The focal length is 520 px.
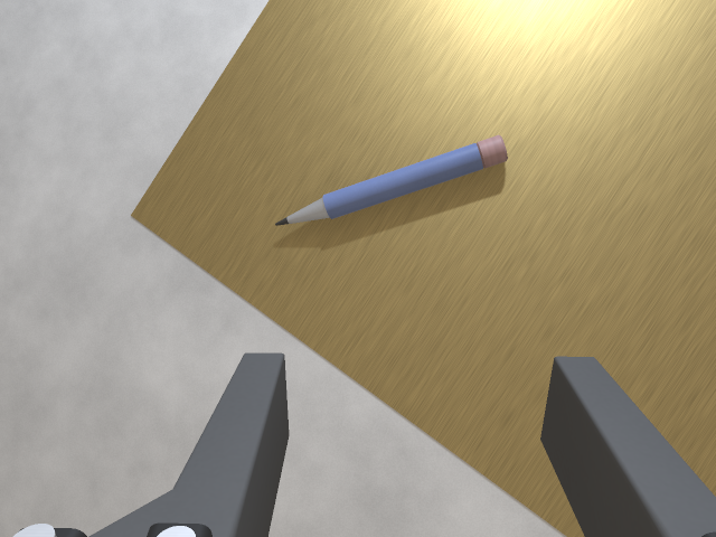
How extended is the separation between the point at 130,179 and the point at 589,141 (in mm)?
281

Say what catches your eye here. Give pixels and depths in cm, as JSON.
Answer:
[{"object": "marker", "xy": [404, 181], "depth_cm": 28.3}]

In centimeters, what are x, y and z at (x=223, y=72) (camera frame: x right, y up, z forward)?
(-8.7, 12.7, 33.8)

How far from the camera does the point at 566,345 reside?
0.866ft

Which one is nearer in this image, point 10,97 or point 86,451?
point 86,451

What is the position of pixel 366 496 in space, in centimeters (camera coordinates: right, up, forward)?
(0.4, -12.1, 27.8)

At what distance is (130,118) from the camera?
352 millimetres

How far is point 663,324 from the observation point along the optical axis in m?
0.254

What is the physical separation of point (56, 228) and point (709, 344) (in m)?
0.392

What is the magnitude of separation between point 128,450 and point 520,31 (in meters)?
0.337

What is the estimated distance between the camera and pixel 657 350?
254 millimetres

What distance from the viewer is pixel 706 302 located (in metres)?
0.251

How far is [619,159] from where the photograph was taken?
0.271 metres

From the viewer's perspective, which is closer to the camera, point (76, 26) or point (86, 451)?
point (86, 451)

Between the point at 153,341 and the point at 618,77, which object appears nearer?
the point at 618,77

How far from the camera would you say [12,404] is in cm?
34.2

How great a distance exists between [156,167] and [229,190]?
0.058 m

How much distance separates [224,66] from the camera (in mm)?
340
